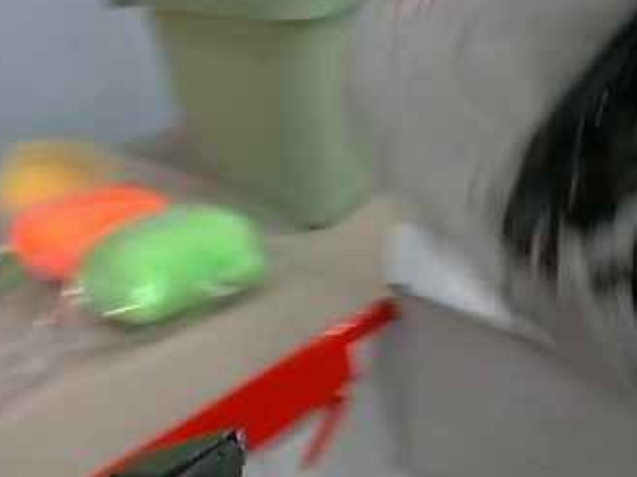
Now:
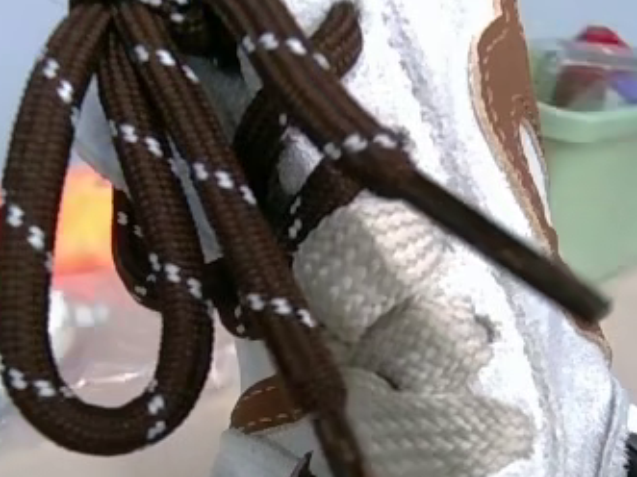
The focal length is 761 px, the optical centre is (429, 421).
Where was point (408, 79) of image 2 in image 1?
out of view
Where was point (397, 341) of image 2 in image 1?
out of view
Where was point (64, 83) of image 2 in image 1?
out of view
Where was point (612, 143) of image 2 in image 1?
[348, 9]
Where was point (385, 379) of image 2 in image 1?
out of view
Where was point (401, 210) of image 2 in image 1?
out of view
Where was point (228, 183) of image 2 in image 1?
out of view
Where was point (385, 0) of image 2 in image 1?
out of view
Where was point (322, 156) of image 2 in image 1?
out of view
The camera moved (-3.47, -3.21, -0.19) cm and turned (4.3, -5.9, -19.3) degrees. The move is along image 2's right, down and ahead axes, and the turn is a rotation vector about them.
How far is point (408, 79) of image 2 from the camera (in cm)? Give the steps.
Same point in image 1: out of view, so can't triangulate
Estimated depth ~ 7.1 cm
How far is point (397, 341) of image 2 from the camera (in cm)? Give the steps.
Same point in image 1: out of view, so can't triangulate
Estimated depth ~ 6.5 cm
